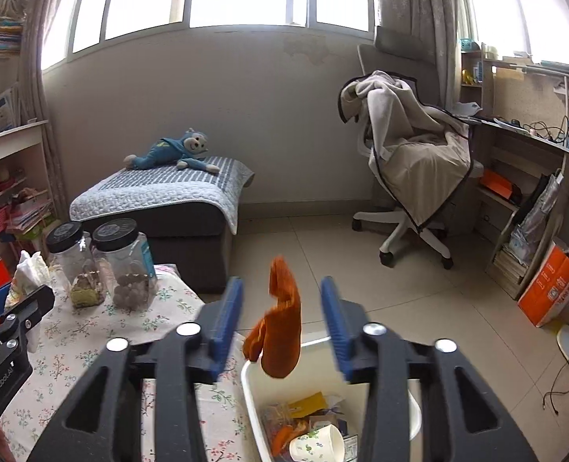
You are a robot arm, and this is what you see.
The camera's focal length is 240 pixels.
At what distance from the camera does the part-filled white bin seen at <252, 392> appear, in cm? 30.6cm
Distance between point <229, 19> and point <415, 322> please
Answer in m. 1.563m
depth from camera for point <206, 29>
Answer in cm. 83.7cm
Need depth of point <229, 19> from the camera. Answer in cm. 86.1cm
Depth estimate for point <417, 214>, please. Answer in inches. 30.1in
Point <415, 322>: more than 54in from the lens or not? nope
